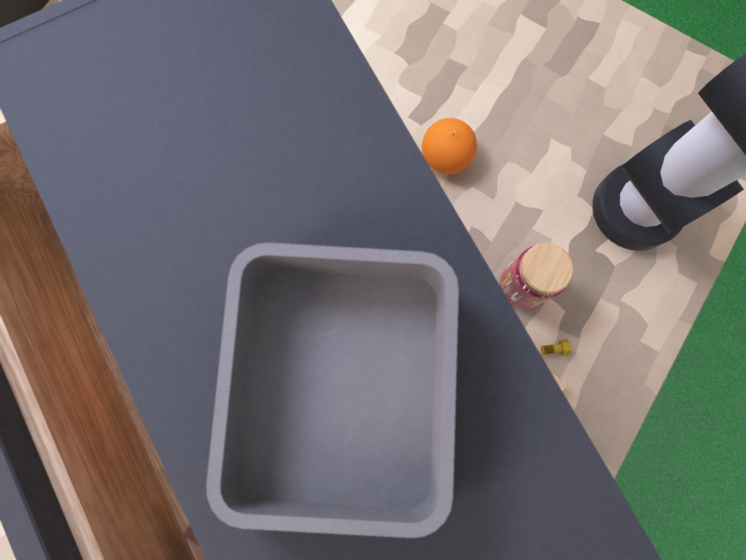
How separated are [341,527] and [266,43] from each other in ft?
0.69

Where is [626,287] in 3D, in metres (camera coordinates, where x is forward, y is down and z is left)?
(0.802, 0.010, -0.348)

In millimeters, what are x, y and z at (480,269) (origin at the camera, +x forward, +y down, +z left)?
(250, -4, -46)

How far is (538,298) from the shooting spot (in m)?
0.71

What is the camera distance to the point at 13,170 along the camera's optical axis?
0.33 meters

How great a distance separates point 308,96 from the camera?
0.27 m

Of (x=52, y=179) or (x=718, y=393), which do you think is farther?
(x=718, y=393)

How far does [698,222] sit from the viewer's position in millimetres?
822

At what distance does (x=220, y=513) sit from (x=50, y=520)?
0.319ft

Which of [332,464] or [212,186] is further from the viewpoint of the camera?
[212,186]

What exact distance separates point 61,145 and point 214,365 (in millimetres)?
120

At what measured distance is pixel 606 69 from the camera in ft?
2.84

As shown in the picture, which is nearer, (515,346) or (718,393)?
(515,346)

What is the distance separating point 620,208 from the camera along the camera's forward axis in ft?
2.58

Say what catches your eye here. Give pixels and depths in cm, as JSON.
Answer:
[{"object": "jar", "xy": [537, 275], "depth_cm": 68.9}, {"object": "tray", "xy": [336, 392], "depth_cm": 23.6}]

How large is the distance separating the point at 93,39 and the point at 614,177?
2.291ft

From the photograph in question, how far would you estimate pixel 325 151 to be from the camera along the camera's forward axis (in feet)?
0.85

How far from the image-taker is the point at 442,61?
864 mm
